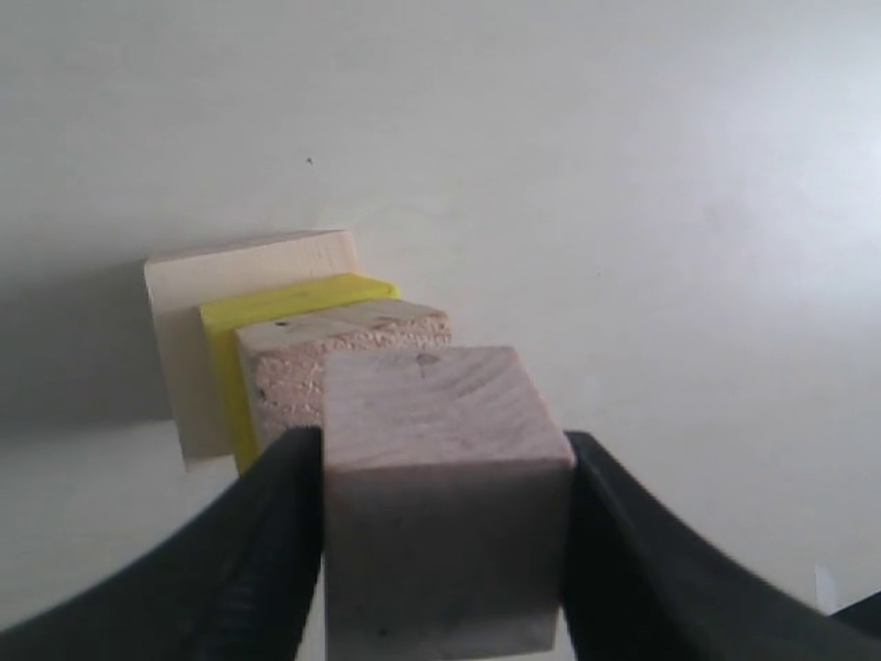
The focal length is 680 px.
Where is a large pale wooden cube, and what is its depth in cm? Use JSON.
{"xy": [448, 457], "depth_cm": 9.9}
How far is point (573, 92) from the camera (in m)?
0.39
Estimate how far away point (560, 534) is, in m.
0.10
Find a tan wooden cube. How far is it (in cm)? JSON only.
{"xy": [282, 351], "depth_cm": 15.8}
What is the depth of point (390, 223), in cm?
35.8
